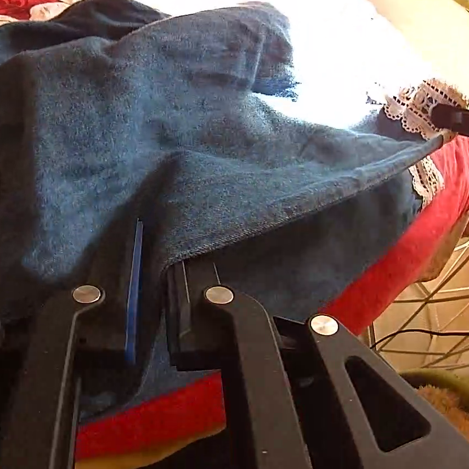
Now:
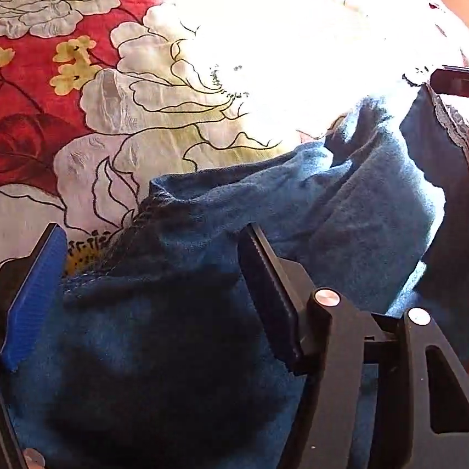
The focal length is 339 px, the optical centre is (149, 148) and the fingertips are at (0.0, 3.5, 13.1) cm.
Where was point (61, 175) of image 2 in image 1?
[34, 14]
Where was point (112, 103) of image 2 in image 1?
out of view
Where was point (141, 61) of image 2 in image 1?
out of view
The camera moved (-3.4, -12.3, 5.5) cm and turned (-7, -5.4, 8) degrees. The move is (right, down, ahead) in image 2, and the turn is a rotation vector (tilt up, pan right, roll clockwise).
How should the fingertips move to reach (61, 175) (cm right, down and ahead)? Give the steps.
Match in image 1: (34, 14)
Lens distortion: too large to triangulate
Estimated depth ≈ 15.8 cm
Right of the camera = (x - centre x) · depth / focal length = (61 - 149) · 15.8 / 339 = -4.1 cm
Down from the camera = (y - centre y) · depth / focal length = (175 - 148) · 15.8 / 339 = 1.3 cm
Offset = (right, down, depth) - fingertips = (-4.1, 1.3, 15.8) - (0.0, 3.5, 13.1) = (-4.1, -2.2, 2.7) cm
Between the fingers? no
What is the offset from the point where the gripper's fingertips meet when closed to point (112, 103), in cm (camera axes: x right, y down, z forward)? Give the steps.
Match in image 1: out of view, so can't triangulate
Estimated depth ≈ 18.4 cm
Right of the camera = (x - centre x) · depth / focal length = (112 - 149) · 18.4 / 339 = -2.0 cm
Down from the camera = (y - centre y) · depth / focal length = (103 - 148) · 18.4 / 339 = -2.4 cm
Offset = (right, down, depth) - fingertips = (-2.0, -2.4, 18.4) - (0.0, 3.5, 13.1) = (-2.0, -5.9, 5.3) cm
Between the fingers? no
